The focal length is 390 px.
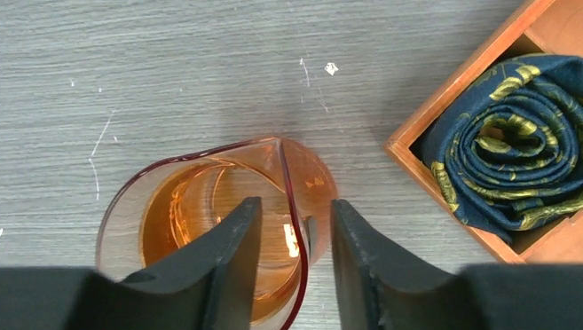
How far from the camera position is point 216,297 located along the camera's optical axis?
7.7cm

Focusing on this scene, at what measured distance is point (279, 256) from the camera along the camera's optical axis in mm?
240

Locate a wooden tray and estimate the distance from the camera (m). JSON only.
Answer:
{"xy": [467, 76], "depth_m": 0.187}

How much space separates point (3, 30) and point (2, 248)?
15.5 cm

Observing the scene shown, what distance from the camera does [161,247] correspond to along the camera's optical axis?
0.146 metres

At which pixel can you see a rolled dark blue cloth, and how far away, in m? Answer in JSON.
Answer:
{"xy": [533, 138], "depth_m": 0.192}

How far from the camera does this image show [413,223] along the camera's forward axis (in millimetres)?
240

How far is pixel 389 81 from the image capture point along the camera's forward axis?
23.9 centimetres

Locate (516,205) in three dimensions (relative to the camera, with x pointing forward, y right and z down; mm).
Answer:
(184, 111, 20)

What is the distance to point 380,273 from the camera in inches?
2.98

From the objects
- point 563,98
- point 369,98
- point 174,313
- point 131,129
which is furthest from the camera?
point 131,129

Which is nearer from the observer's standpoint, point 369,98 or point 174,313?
point 174,313

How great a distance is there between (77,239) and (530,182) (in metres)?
0.284

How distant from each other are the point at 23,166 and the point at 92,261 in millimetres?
84

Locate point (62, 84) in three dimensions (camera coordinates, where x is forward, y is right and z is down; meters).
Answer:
(0.268, -0.158, -0.056)

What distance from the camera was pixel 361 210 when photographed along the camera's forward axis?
0.244 meters

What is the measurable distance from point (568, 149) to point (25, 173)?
1.108ft

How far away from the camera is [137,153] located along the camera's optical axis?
0.262 m

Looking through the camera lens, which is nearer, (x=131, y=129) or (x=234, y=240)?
(x=234, y=240)

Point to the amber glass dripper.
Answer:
(197, 200)
